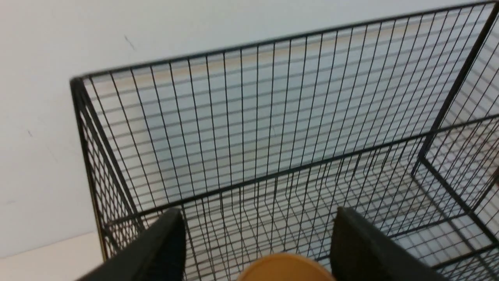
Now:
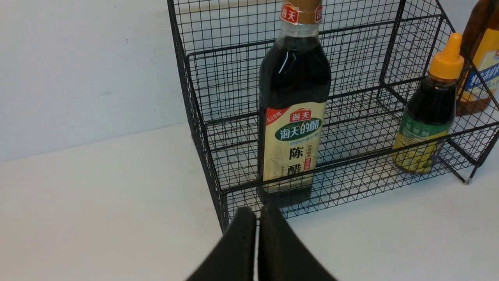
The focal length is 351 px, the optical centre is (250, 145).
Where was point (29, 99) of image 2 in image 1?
out of view
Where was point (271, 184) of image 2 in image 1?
out of view
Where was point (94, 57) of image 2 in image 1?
out of view
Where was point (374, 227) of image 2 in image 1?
out of view
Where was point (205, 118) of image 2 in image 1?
hidden
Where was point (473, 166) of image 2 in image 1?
out of view
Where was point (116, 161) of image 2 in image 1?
out of view
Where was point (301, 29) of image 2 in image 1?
out of view
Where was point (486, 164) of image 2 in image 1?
out of view
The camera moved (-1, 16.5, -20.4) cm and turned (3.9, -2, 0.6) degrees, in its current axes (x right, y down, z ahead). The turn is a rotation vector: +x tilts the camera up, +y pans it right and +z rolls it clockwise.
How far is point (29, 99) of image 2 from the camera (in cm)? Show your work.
Same point in image 1: out of view, so can't triangulate
Estimated depth ≈ 50.9 cm
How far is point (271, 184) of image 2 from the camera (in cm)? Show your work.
Same point in image 1: out of view, so can't triangulate
Estimated depth ≈ 39.6 cm
